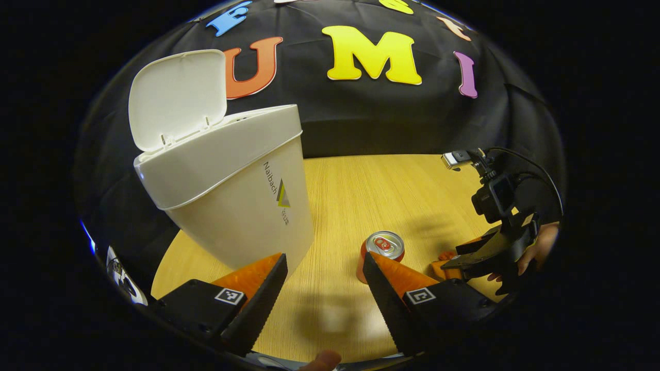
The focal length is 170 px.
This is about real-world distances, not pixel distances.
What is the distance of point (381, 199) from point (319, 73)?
1.551ft

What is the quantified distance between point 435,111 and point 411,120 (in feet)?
0.386

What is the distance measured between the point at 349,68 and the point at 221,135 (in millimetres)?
506

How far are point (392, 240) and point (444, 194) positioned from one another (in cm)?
34.1

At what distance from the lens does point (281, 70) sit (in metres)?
0.377

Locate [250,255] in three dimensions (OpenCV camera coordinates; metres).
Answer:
(-0.086, 0.082, 0.155)

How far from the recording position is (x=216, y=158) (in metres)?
0.097

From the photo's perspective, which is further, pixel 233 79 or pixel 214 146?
pixel 233 79

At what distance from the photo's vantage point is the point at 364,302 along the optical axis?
0.205 metres

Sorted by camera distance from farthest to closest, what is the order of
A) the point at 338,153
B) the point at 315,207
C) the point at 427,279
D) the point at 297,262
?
1. the point at 338,153
2. the point at 315,207
3. the point at 297,262
4. the point at 427,279

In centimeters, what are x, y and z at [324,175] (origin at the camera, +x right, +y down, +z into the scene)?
(-1.4, -5.4, 52.7)

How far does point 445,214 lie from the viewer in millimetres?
341

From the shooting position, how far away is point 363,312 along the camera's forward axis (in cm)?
19.0

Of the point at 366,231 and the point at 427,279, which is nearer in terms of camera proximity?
the point at 427,279

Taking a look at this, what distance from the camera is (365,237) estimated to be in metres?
0.324

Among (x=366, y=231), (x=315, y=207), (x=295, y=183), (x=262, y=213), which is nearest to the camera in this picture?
(x=262, y=213)

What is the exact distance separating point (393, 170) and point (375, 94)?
0.300 metres

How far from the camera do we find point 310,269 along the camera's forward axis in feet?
0.888

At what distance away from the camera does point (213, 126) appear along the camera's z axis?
0.712 ft

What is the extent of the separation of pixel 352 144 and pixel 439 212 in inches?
15.03

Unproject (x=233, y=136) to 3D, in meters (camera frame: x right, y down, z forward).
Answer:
(-0.073, -0.047, 0.105)

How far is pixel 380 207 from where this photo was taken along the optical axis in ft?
1.289

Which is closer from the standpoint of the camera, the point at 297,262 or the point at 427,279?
the point at 427,279
